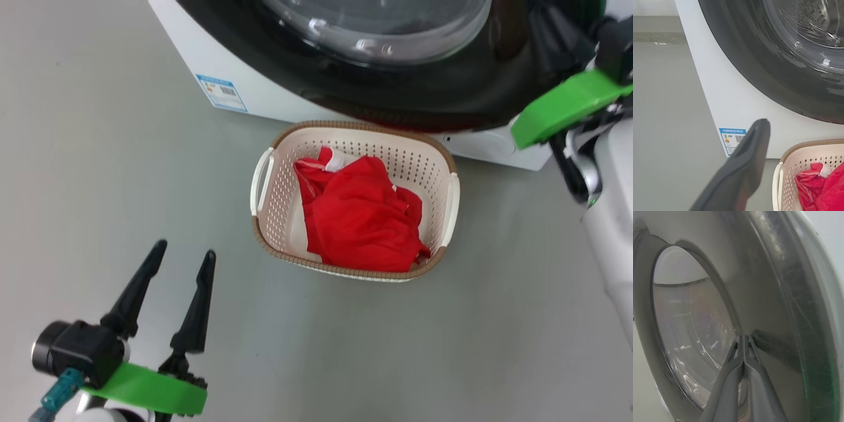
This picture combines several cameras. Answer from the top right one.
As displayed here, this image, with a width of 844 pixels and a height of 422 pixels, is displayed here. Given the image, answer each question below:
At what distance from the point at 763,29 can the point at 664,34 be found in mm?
1054

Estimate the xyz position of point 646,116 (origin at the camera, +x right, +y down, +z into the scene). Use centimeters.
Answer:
(-30.0, 3.7, 92.4)

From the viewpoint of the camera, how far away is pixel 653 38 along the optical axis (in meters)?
1.39

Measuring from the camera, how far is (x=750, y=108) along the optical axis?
1.762 ft

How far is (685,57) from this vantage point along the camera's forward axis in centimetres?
123.4

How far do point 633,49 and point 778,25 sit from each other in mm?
1180

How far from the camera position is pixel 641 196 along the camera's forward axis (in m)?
0.67

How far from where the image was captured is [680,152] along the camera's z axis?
0.76m

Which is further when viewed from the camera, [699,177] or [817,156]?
[699,177]

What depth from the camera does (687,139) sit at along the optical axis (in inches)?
31.32

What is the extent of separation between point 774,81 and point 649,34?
112.3cm

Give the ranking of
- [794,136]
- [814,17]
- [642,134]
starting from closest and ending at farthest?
[814,17] < [794,136] < [642,134]

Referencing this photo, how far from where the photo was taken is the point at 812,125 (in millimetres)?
517

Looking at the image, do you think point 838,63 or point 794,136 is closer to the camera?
point 838,63

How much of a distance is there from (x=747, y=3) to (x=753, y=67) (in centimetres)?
11.1

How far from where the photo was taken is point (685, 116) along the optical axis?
2.904 feet

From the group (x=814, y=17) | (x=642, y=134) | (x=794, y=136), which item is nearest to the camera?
(x=814, y=17)

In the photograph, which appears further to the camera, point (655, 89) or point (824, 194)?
point (655, 89)

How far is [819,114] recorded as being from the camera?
439 millimetres

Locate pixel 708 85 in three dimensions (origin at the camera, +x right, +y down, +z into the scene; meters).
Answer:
(-0.059, -0.043, 0.525)

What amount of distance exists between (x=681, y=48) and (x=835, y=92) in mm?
1074

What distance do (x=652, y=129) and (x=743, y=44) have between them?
56.5cm

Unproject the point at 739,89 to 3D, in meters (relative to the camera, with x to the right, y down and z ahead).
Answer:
(0.005, -0.034, 0.508)
